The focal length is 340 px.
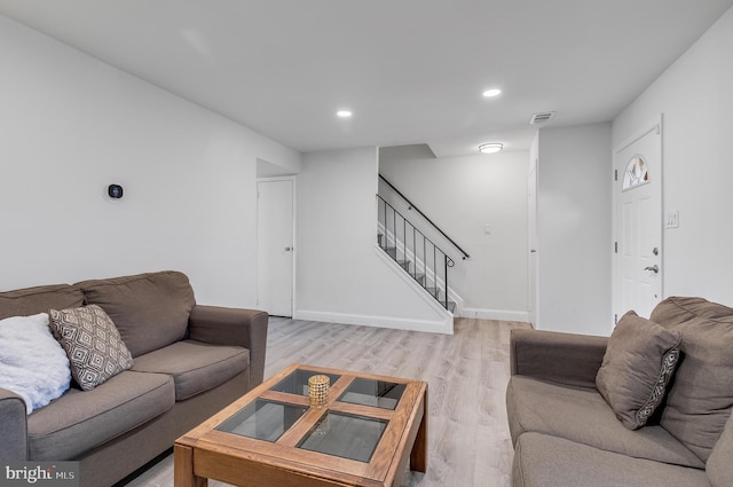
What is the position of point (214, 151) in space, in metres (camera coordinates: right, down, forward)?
(-1.55, -0.94, 3.44)

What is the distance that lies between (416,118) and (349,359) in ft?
8.47

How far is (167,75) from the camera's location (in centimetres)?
262

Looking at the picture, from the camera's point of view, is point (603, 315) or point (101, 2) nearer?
point (101, 2)

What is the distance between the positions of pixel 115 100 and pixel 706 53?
3.97m

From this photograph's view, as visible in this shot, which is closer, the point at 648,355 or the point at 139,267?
the point at 648,355

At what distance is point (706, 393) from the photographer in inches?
47.8

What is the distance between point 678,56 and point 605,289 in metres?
2.25

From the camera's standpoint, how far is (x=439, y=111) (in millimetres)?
3352

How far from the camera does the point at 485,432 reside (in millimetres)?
2113

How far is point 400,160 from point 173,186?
11.4 ft

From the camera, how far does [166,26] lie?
79.6 inches

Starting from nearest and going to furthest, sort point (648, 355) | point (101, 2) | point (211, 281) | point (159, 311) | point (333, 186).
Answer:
point (648, 355) < point (101, 2) < point (159, 311) < point (211, 281) < point (333, 186)

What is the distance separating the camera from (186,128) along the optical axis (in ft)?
10.2

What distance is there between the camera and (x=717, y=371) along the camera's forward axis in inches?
47.3

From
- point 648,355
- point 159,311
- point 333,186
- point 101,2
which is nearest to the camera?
point 648,355

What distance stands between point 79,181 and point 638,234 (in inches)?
174

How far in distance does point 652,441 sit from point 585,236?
9.53 ft

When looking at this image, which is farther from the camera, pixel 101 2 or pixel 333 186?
pixel 333 186

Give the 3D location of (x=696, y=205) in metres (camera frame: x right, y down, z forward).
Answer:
(2.11, -0.24, 2.15)

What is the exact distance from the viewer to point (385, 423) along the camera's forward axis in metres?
1.42

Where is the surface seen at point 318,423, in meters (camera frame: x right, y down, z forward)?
(-0.20, 0.76, 1.43)

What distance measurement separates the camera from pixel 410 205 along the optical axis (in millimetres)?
5453
